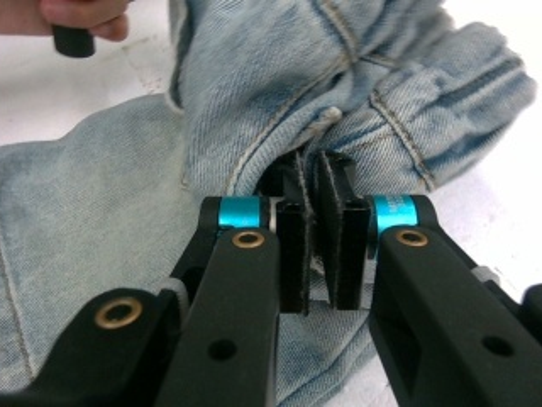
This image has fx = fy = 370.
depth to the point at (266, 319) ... 54mm
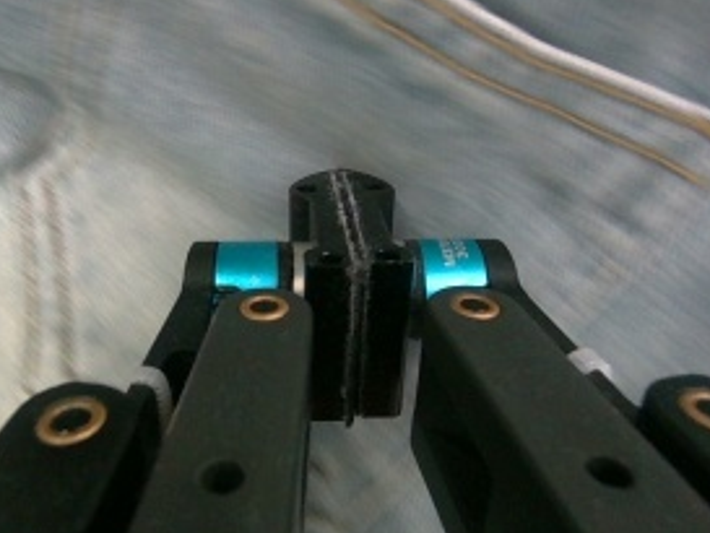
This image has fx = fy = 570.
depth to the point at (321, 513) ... 107mm
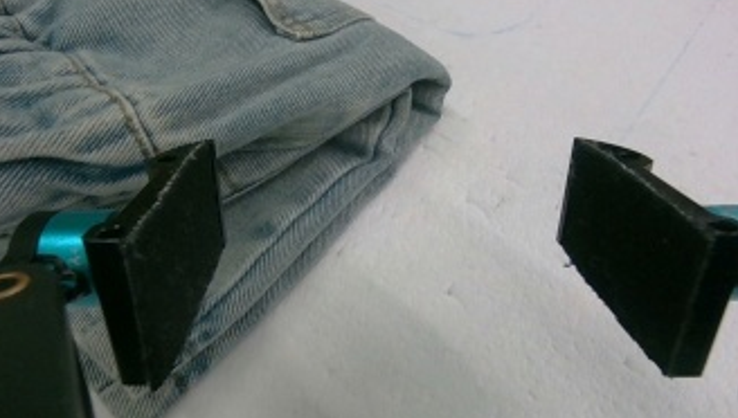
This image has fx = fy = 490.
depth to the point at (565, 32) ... 248mm
